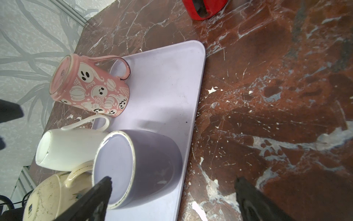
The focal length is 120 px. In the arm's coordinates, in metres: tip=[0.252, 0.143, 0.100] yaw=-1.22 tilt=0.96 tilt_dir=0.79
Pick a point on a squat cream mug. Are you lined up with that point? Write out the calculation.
Squat cream mug: pixel (43, 198)
Where the gripper would land if lowered straight down: (205, 173)
Error right in the image ≈ -0.237 m
Error up in the image ≈ -0.036 m
Image right, in the arm's axes = (cos(yaw), sin(yaw)) = (cos(-1.22), sin(-1.22)) = (0.344, -0.939)
Image up, in the arm's axes = (-sin(yaw), cos(yaw)) = (0.939, 0.344)
Move = error right * image right + error up * image up = -0.237 * (0.344, -0.939) + (-0.036) * (0.939, 0.344) = (-0.115, 0.210) m
New position = tip + move = (0.252, 0.143) + (-0.115, 0.210) = (0.137, 0.353) m
Length of the move = sqrt((-0.115)^2 + 0.210^2) = 0.239 m
Lined up (within 0.02 m)? 0.239 >= 0.02, so no
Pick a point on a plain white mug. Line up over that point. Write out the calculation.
Plain white mug: pixel (70, 151)
Where the gripper would land if lowered straight down: (205, 173)
Error right in the image ≈ -0.209 m
Error up in the image ≈ 0.032 m
Image right, in the arm's axes = (cos(yaw), sin(yaw)) = (cos(-1.22), sin(-1.22)) = (0.344, -0.939)
Image up, in the arm's axes = (-sin(yaw), cos(yaw)) = (0.939, 0.344)
Move = error right * image right + error up * image up = -0.209 * (0.344, -0.939) + 0.032 * (0.939, 0.344) = (-0.042, 0.207) m
New position = tip + move = (0.252, 0.143) + (-0.042, 0.207) = (0.210, 0.350) m
Length of the move = sqrt((-0.042)^2 + 0.207^2) = 0.211 m
Lined up already (within 0.02 m)? 0.211 >= 0.02, so no
